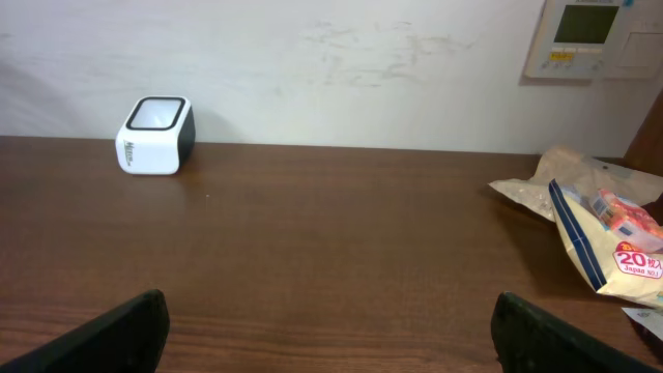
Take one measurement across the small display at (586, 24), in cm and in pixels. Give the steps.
Physical span ≈ 7.6 cm
Opposite edges: (559, 24), (611, 24)
Span in the image = 611 − 559 = 52 px
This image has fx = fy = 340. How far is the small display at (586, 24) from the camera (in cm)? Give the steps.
Depth = focal length × physical span ÷ span in the image = 340 × 7.6 ÷ 52 = 49.7 cm
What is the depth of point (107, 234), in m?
0.386
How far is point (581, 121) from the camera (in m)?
0.595
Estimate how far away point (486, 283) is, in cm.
33.8
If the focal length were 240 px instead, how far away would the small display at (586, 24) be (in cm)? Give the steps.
Depth = focal length × physical span ÷ span in the image = 240 × 7.6 ÷ 52 = 35.1 cm
